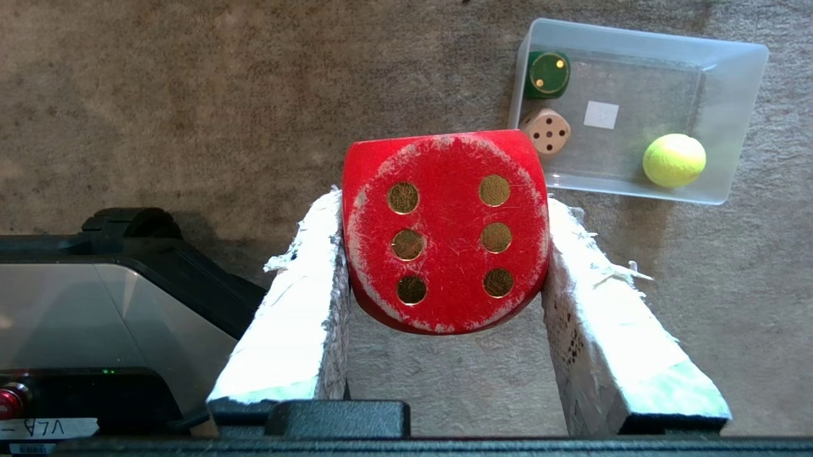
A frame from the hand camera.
If this photo were printed on thin paper and viewed through the back against a light, would the beige die located at (548,131) appear to the right or left of the tennis ball?
right
From the camera's angle, does the tennis ball head right if it's pushed away from the green die located at (548,73)?
yes
Suppose you trimmed away the right half of the picture. Would most of the green die located at (548,73) remain?
no
If this photo were turned upside down, which would then appear lower in it: the tennis ball or the green die located at (548,73)?
the green die
When handing tools across in bottom-to-top image order, which of the green die located at (548,73) or the tennis ball passes over first?
the tennis ball
If a crop mistakenly cut the beige die located at (548,131) out of the photo, which half was removed, right or left?
right
